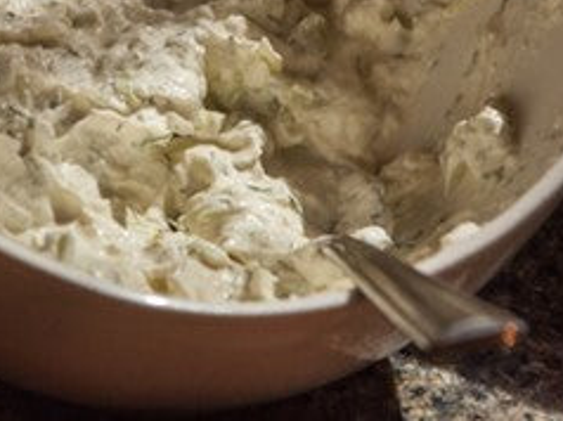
Figure out whether the creamy white dip or the metal spoon is nearer the camera. the metal spoon
